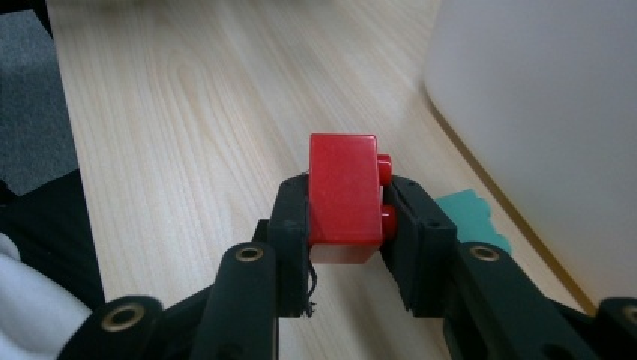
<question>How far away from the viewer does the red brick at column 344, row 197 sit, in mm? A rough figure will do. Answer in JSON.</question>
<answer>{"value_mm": 92}</answer>
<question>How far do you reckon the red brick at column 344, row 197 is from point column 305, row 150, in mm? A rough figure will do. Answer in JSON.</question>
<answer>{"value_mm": 87}</answer>
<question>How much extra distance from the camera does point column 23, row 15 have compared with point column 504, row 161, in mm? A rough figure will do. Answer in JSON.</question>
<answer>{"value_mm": 987}</answer>
